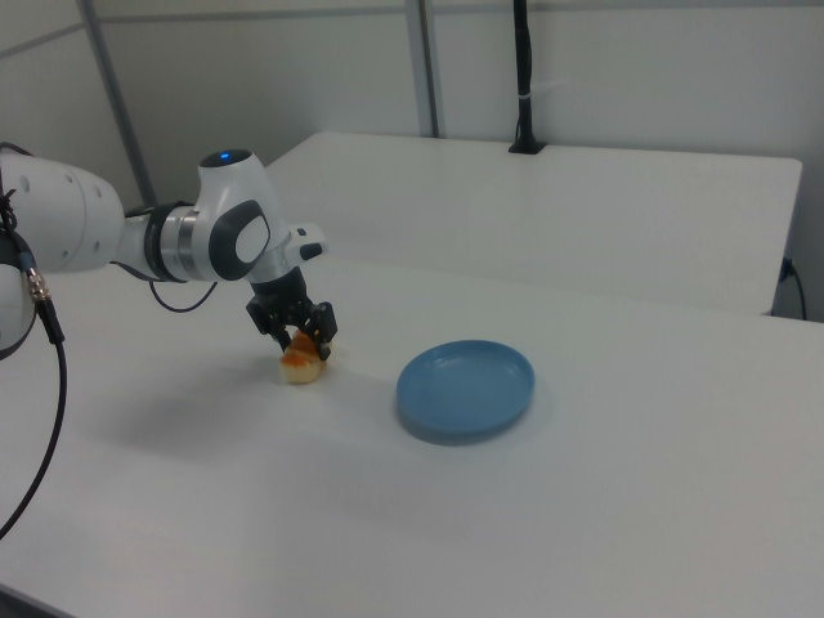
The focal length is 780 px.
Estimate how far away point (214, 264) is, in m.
0.963
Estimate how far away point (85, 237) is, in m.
0.750
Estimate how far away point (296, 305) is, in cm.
114.9
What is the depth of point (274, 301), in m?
1.124
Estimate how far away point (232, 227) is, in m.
0.966
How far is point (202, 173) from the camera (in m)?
1.001
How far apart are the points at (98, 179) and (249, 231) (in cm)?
23.3
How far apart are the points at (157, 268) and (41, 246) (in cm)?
28.4
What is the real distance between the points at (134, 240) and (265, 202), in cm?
17.3
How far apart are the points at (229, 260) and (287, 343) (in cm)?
29.8
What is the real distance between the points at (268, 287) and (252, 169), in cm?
17.7
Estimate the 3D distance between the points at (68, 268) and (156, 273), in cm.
24.7
